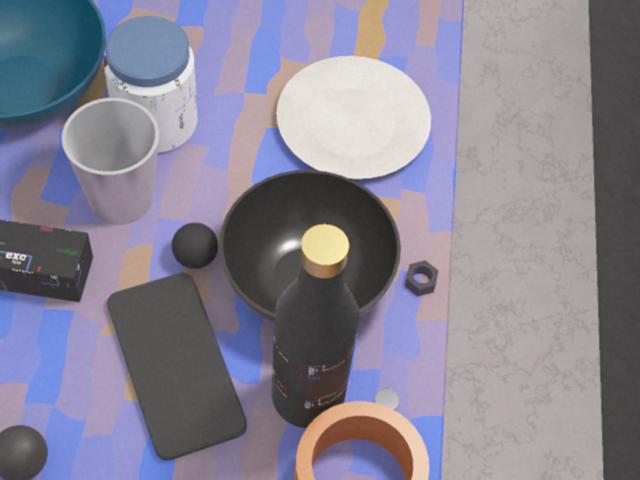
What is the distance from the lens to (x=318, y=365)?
806mm

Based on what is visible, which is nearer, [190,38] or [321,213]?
[321,213]

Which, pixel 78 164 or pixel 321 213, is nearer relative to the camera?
pixel 78 164

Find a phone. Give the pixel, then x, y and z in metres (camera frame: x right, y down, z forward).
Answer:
(176,366), at (-0.116, 0.102, 0.917)

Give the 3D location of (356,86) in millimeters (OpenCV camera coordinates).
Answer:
(35, -147, 1085)

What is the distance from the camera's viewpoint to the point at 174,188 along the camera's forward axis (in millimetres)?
1018

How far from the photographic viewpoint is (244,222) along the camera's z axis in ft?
3.157

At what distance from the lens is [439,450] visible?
90.0cm

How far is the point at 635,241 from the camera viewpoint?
60.19 inches

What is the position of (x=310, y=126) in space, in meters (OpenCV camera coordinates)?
(-0.009, -0.106, 1.058)

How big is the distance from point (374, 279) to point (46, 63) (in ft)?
1.273

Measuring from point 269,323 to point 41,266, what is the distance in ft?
0.632

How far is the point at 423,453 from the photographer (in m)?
0.847

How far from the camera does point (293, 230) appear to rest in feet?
3.246

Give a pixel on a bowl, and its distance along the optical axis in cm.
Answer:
[280, 229], 98.6 cm

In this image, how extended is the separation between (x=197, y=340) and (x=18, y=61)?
348 mm

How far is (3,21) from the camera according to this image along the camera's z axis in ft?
3.548

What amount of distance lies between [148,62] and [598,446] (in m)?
0.927
